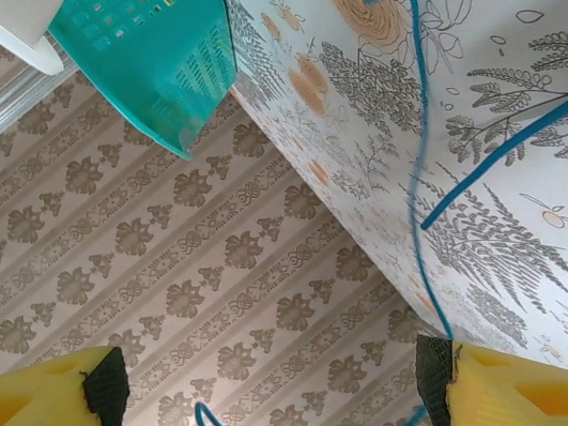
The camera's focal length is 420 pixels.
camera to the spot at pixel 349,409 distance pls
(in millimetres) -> about 735 mm
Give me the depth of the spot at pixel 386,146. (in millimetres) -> about 239 mm
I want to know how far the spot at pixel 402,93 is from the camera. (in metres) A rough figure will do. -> about 0.18 m
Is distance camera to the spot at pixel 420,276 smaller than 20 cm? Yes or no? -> no
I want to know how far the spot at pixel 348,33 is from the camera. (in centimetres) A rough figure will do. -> about 18 cm
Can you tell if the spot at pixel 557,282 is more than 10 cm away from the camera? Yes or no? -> yes
